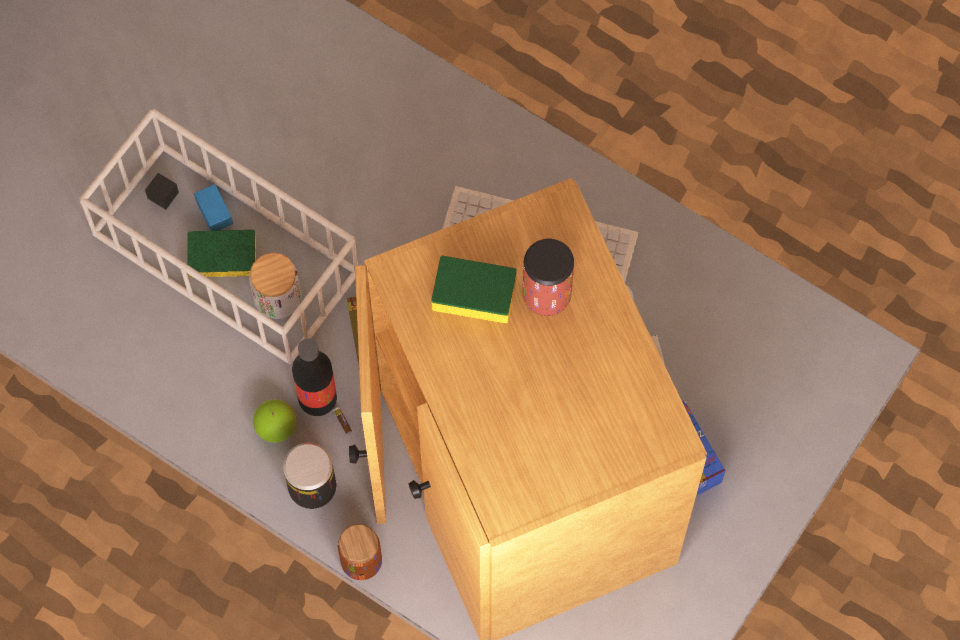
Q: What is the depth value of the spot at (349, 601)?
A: 15.5 ft
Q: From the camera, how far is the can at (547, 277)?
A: 11.0 ft
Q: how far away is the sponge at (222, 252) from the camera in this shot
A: 13.3 ft
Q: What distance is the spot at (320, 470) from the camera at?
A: 12.6 ft
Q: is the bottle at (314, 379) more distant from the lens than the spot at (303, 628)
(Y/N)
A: N
